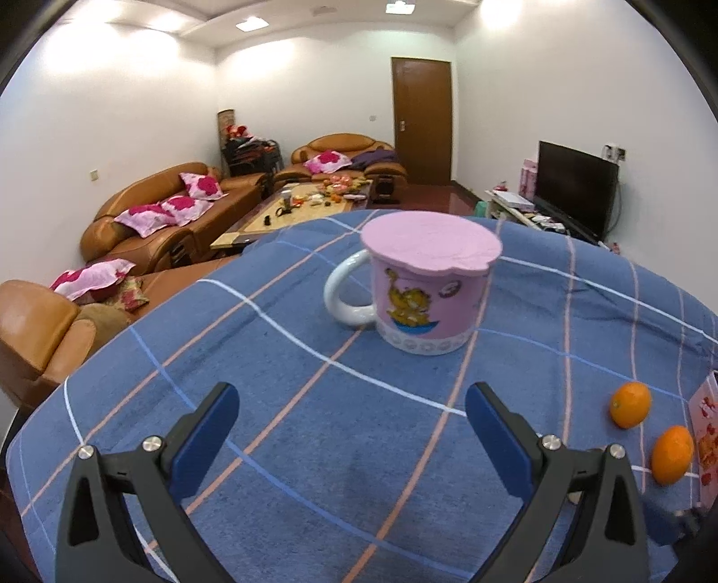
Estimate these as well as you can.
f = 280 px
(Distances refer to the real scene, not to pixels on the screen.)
Can you measure point (251, 198) to point (452, 224)? Answer: Approximately 2.90 metres.
What is the true 3D distance from point (160, 270) to point (524, 342)? Answer: Approximately 1.85 metres.
How much farther away does point (160, 270) sit than point (524, 342)? Answer: Approximately 1.23 metres.
Please give distance of point (260, 142) from point (461, 206). Answer: Approximately 2.79 metres.
how far away is point (416, 430) from the camera in this shot Answer: Approximately 0.15 metres.
